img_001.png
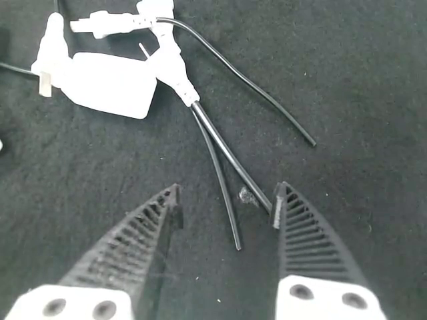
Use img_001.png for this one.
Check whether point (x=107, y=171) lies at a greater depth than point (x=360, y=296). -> yes
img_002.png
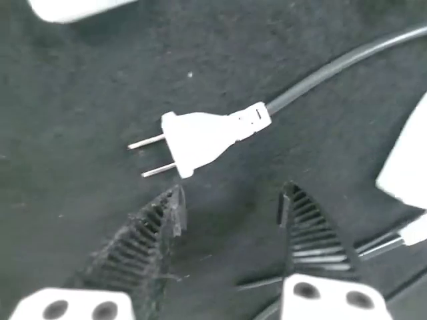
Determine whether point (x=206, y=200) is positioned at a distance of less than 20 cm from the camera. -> yes
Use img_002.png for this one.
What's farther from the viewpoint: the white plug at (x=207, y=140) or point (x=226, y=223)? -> point (x=226, y=223)
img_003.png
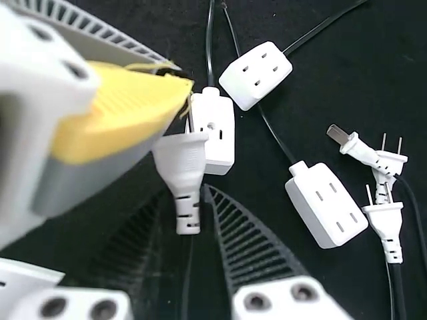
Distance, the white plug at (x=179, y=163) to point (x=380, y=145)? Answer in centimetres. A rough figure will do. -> 18 cm
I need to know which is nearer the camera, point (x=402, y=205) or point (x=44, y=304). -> point (x=44, y=304)
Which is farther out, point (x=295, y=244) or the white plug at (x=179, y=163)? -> point (x=295, y=244)
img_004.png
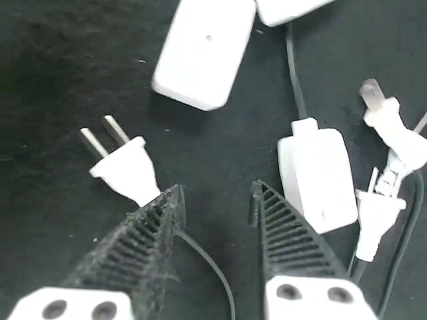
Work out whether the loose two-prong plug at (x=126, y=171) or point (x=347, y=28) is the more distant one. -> point (x=347, y=28)
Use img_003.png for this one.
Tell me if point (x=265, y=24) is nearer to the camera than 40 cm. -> yes
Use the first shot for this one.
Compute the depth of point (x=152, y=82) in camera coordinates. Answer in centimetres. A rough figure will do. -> 18 cm
